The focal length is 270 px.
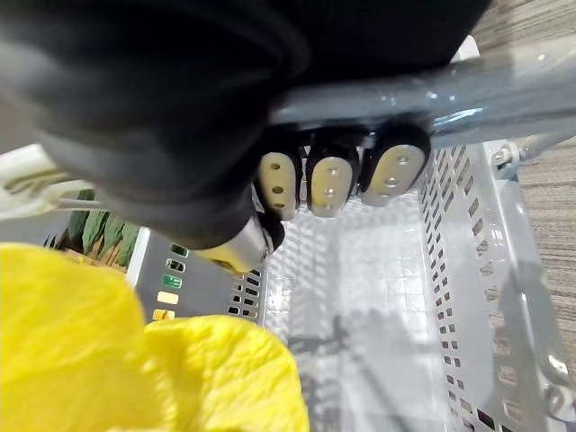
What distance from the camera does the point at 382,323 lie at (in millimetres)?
329

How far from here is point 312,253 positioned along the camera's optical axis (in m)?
0.388

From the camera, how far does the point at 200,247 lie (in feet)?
0.280

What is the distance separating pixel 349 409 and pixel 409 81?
0.352m

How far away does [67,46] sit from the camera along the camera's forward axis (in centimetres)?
3.9

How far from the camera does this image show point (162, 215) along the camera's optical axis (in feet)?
0.230

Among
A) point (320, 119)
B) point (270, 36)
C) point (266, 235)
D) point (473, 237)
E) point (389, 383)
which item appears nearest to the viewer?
point (270, 36)

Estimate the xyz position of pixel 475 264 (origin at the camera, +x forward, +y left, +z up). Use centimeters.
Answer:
(16.9, -12.2, -2.3)

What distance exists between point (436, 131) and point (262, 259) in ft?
0.240

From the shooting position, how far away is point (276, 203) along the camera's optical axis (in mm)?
101

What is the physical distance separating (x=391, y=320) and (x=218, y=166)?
0.328 meters

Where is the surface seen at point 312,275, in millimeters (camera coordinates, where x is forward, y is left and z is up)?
(378, -45, -68)

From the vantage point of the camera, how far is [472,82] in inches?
2.46

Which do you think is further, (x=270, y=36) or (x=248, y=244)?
(x=248, y=244)

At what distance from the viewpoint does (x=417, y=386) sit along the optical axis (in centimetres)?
29.5

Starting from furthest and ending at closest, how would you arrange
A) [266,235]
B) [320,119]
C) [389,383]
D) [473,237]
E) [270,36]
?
[389,383] → [473,237] → [266,235] → [320,119] → [270,36]

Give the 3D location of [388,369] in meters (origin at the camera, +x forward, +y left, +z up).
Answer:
(0.312, -0.124, -0.164)

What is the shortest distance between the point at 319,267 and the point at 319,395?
155mm

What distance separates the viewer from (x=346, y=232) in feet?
1.246

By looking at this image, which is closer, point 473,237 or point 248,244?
point 248,244

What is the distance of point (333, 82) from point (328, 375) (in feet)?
1.131

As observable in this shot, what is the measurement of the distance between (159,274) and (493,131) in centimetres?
23.1

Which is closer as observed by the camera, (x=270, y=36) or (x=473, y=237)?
(x=270, y=36)
